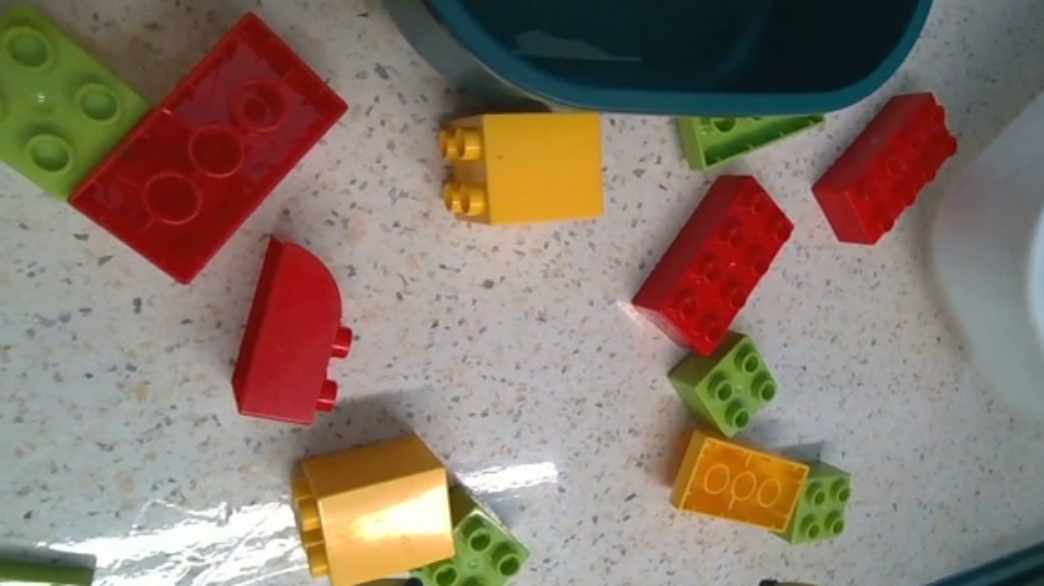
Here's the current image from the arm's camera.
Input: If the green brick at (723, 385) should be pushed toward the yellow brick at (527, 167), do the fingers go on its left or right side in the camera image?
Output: right
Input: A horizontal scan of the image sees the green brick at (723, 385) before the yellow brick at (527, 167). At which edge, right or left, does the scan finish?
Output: left
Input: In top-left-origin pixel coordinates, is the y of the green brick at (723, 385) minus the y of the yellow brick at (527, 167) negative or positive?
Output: positive
